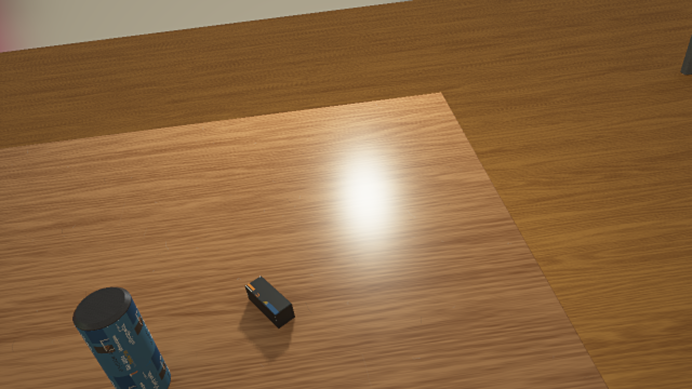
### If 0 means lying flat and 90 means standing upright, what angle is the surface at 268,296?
About 0°

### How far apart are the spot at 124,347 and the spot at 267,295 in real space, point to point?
About 176 mm

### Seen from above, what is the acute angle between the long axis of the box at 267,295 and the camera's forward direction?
About 37°

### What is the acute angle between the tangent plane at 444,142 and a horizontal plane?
About 0°

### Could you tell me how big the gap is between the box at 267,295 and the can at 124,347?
About 122 mm

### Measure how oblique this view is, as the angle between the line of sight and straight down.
About 54°

